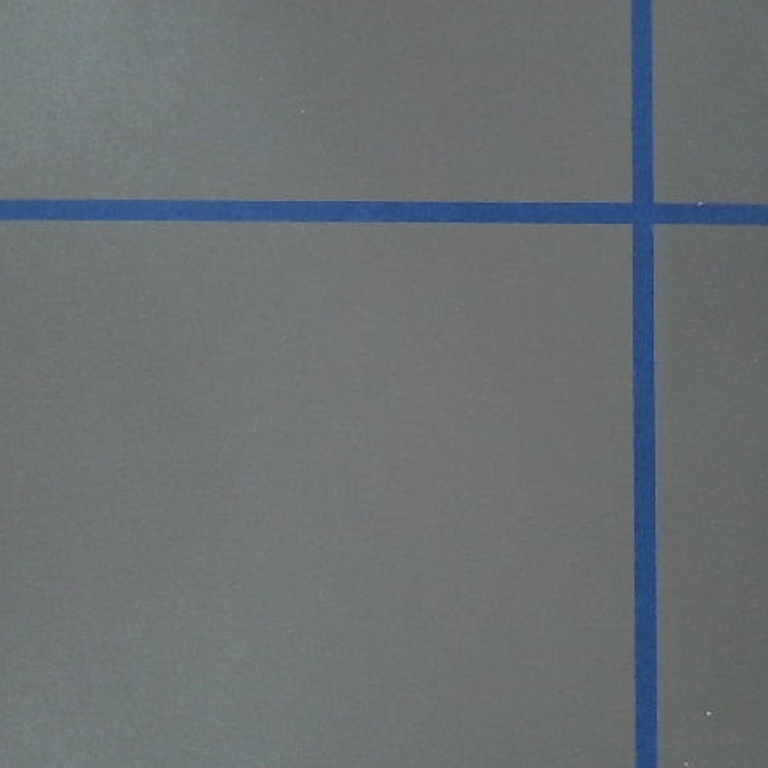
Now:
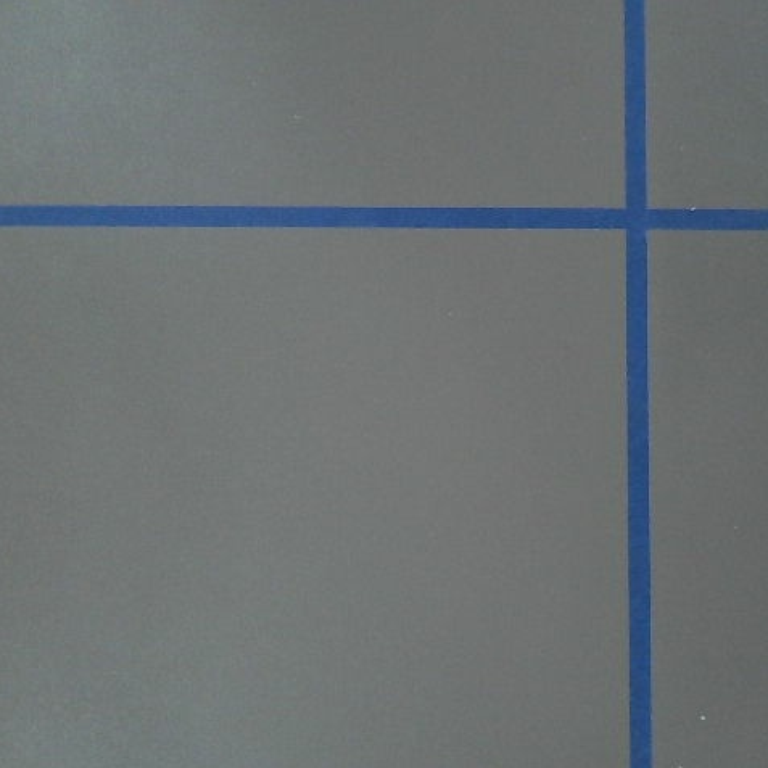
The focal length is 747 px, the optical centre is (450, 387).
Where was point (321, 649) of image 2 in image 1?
[325, 644]
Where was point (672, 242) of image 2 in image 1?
[678, 237]
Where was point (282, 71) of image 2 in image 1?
[289, 66]
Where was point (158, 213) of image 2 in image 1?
[164, 207]
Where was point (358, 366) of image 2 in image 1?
[363, 360]
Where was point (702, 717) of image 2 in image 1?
[708, 713]
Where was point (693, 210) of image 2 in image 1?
[699, 205]
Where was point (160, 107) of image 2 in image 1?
[166, 101]
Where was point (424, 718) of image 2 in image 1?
[429, 714]
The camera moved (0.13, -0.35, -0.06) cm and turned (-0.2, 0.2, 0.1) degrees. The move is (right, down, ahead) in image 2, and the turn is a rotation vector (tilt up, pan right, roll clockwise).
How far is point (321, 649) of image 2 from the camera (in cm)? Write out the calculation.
Match in image 1: (325, 644)
Lens distortion: small
With the camera's turn undone = (325, 644) rotated by (0.2, -0.2, -0.1) degrees = (323, 641)
Parallax in y = 641 − 649 = -8 px, too small to triangulate
Depth ≈ 34.6 cm
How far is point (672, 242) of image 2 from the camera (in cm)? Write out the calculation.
Match in image 1: (678, 237)
Lens distortion: small
With the camera's turn undone = (678, 237) rotated by (0.2, -0.2, -0.1) degrees = (675, 234)
Parallax in y = 234 − 242 = -8 px, too small to triangulate
Depth ≈ 35.1 cm
